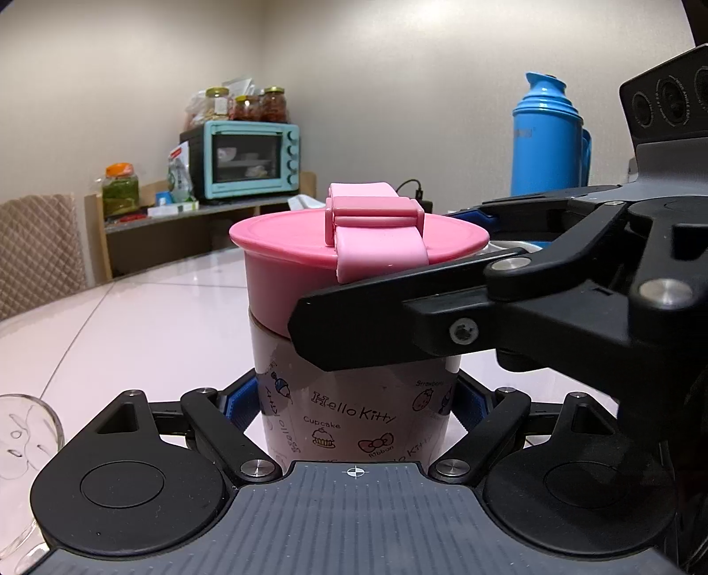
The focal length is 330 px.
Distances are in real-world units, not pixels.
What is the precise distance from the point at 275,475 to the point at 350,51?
4.399ft

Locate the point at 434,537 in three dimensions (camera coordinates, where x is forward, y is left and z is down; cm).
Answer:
(4.3, -1.3, 4.1)

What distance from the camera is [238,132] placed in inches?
40.72

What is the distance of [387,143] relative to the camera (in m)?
1.057

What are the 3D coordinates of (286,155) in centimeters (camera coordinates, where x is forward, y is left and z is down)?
(121.4, 27.6, -53.9)

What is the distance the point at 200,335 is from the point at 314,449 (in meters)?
0.253

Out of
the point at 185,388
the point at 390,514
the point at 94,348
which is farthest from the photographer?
the point at 94,348

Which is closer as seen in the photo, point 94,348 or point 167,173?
point 94,348

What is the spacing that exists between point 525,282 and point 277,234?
0.064 m

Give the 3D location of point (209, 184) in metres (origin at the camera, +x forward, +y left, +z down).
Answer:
(1.017, 0.502, -0.368)

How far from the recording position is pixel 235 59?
1.157 m

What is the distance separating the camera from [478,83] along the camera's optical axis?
0.813 m

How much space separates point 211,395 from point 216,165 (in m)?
1.129

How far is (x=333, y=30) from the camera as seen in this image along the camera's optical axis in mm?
1019

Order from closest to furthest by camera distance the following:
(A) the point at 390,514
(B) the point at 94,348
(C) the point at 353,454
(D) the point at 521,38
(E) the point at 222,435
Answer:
(A) the point at 390,514 → (E) the point at 222,435 → (C) the point at 353,454 → (B) the point at 94,348 → (D) the point at 521,38

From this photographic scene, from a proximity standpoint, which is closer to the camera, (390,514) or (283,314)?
(390,514)

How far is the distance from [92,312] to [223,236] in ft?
2.847

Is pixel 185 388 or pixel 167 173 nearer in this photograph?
pixel 185 388

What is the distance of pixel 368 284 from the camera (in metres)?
0.067

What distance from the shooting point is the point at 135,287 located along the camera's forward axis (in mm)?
430

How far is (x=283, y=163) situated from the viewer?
1.222 metres

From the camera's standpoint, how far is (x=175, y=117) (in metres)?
1.047

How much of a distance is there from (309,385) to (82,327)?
0.382 metres
